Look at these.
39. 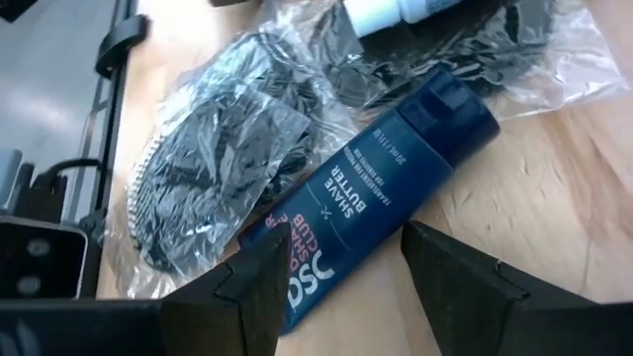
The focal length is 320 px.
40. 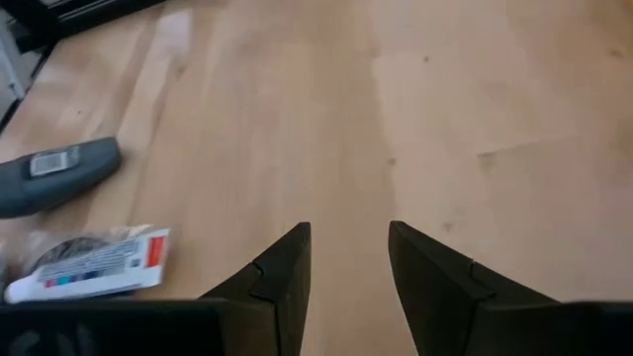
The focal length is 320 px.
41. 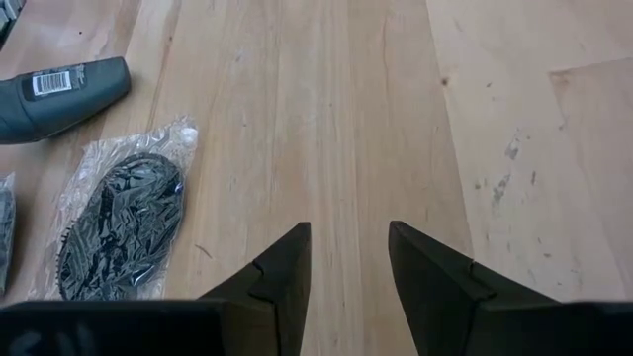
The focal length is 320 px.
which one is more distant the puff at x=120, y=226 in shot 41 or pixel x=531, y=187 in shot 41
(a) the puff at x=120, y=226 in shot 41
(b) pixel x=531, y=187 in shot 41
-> (a)
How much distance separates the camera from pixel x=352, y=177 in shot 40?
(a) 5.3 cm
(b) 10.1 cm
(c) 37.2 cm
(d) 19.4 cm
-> (d)
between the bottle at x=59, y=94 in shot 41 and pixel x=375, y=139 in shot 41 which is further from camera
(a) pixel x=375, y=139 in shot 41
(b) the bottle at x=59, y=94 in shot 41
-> (b)
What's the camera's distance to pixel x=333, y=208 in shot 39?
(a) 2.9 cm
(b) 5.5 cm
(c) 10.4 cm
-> (c)
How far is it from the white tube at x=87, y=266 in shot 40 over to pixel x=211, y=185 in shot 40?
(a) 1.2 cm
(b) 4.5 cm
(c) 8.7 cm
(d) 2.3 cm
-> (c)
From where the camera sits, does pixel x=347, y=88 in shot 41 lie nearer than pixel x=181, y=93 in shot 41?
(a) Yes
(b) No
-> (a)
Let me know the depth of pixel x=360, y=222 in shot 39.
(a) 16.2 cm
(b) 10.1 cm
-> (b)
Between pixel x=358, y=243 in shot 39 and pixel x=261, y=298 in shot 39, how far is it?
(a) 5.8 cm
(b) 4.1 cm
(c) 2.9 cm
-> (b)
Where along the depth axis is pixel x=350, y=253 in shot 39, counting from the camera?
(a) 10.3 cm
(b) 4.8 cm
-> (a)
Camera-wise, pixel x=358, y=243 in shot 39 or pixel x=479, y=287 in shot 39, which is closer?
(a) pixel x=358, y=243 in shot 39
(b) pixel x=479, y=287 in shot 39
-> (b)
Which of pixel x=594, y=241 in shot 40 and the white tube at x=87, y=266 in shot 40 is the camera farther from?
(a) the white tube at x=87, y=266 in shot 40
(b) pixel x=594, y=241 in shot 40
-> (a)
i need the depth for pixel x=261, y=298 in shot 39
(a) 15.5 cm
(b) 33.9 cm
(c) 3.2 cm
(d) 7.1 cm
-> (d)
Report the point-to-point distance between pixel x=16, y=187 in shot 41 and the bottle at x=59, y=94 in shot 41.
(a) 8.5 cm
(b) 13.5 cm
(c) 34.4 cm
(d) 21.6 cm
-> (a)
